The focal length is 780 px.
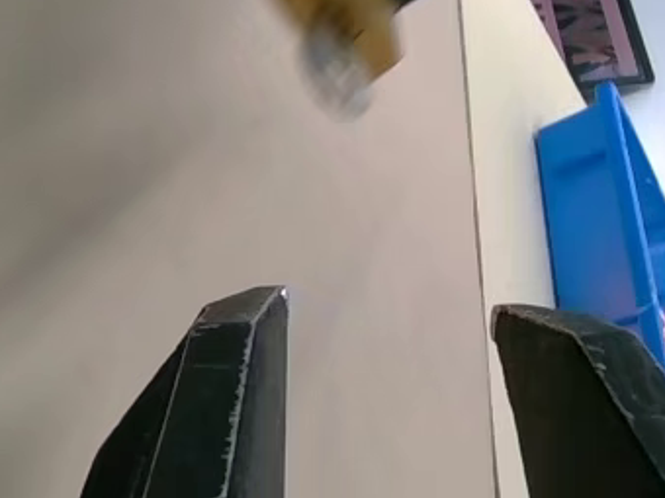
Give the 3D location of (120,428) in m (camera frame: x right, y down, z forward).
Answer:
(-0.019, 0.016, 0.070)

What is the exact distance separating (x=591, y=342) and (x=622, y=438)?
13 millimetres

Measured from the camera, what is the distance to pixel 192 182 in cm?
18.4

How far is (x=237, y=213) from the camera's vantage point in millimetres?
197

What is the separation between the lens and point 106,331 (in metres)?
0.148

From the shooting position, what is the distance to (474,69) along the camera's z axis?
0.446 meters

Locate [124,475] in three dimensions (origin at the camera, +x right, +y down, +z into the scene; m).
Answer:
(-0.017, 0.019, 0.064)

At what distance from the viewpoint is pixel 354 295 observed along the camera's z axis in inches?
9.29

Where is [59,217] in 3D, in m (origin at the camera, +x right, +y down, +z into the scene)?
(-0.051, -0.006, 0.145)

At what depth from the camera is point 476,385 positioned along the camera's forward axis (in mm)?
306

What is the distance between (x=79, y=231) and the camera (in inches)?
5.87

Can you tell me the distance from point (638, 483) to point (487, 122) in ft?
1.287

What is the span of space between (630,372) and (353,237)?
0.578 feet

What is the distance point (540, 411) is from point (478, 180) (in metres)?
0.311

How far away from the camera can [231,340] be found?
78 millimetres

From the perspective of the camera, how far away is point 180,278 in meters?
0.171
